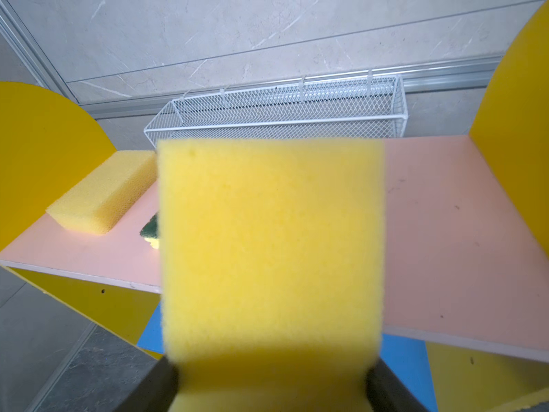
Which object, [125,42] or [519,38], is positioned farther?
[125,42]

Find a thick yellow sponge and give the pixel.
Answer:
[269,249]

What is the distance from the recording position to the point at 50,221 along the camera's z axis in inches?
10.93

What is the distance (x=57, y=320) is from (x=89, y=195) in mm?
614

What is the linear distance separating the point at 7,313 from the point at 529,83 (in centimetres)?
93.5

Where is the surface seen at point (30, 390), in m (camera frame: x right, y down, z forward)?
(-0.618, 0.438, 0.574)

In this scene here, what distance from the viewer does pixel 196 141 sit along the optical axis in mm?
60

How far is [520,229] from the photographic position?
162 mm

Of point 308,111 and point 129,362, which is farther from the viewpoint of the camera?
point 129,362

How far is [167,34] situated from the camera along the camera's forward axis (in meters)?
0.42

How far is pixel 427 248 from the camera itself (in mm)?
165

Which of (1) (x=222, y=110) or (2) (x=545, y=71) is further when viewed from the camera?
(1) (x=222, y=110)

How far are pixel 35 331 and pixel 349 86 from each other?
89.4cm

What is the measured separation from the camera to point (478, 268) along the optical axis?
0.15 m

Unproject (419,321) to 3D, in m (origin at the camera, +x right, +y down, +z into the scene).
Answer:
(0.084, 0.063, 0.135)

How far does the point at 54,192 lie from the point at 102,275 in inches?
7.34

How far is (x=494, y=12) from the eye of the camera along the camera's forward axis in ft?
0.97

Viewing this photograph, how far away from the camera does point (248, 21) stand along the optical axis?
37.3 cm
